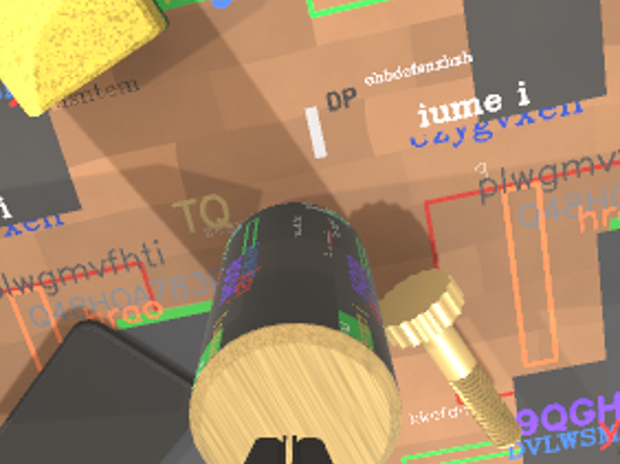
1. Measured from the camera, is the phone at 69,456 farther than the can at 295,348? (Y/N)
Y.
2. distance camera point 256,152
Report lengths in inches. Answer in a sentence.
The distance between the lens and point 256,152 is 13 inches.
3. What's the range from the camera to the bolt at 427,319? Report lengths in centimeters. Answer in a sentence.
The camera sees the bolt at 427,319 at a depth of 31 centimeters.
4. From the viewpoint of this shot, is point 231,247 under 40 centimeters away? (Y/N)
Y.
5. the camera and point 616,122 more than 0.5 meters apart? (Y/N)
N.
